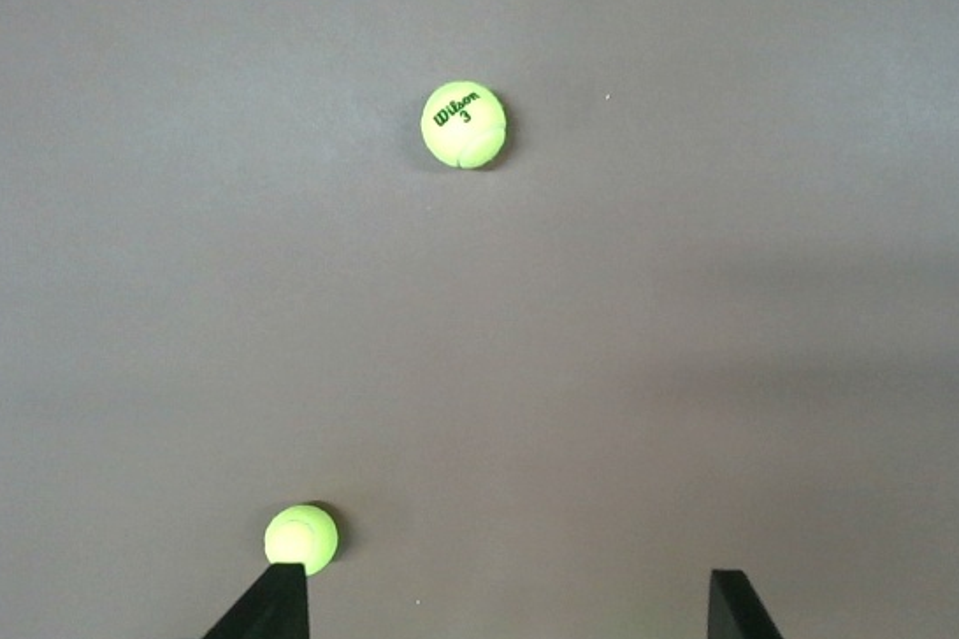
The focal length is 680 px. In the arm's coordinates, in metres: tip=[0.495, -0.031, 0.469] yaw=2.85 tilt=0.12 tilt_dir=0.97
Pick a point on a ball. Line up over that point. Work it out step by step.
Ball: at (462, 118)
Going straight down, the gripper lands at: (559, 310)
Error right in the image ~ -0.072 m
Error up in the image ~ 0.164 m
Image right, in the arm's axes = (cos(yaw), sin(yaw)) = (cos(2.85), sin(2.85)) = (-0.958, 0.287)
Image up, in the arm's axes = (-sin(yaw), cos(yaw)) = (-0.287, -0.958)
Move = error right * image right + error up * image up = -0.072 * (-0.958, 0.287) + 0.164 * (-0.287, -0.958) = (0.022, -0.178) m
New position = tip + move = (0.495, -0.031) + (0.022, -0.178) = (0.517, -0.209) m
Length of the move = sqrt(0.022**2 + (-0.178)**2) = 0.179 m
Already lined up (within 0.02 m)? 0.179 >= 0.02, so no
